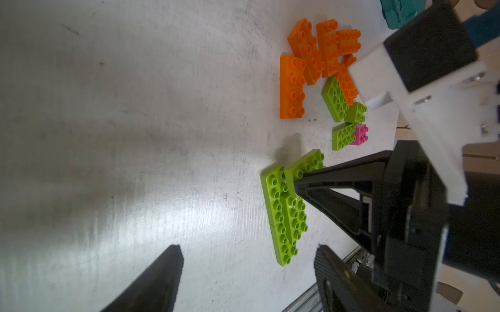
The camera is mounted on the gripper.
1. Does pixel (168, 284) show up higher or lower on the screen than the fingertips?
lower
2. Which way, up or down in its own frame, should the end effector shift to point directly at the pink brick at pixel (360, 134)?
down
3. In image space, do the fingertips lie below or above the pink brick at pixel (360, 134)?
below
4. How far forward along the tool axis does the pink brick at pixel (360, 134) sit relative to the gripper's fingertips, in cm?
approximately 23.6cm
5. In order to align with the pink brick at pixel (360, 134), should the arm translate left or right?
right
